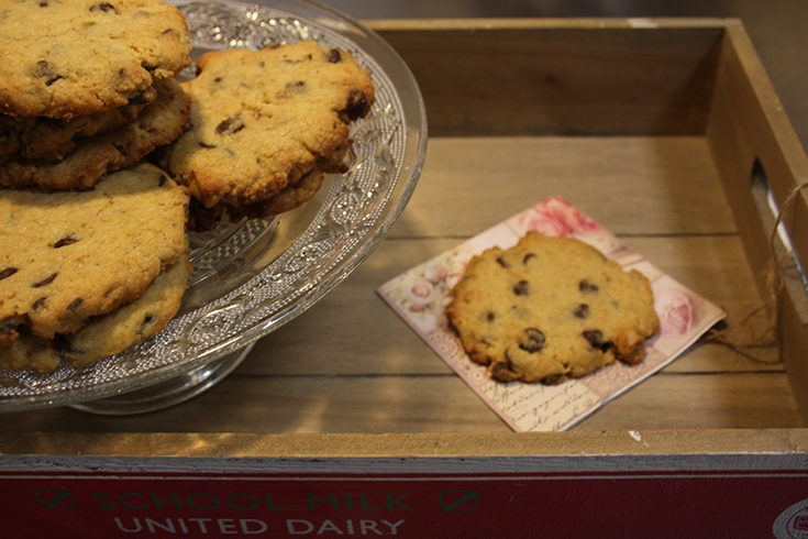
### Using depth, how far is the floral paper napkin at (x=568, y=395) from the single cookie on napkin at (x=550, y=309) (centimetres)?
approximately 4.4 centimetres

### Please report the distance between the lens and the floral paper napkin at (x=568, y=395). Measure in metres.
approximately 0.473 metres

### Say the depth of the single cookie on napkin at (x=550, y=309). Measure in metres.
approximately 0.489 metres

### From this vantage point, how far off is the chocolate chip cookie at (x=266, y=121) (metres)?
approximately 0.439 metres

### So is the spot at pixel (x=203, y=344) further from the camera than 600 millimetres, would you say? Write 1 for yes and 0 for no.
0

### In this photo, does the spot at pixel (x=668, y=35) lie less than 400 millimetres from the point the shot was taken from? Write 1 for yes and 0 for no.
0

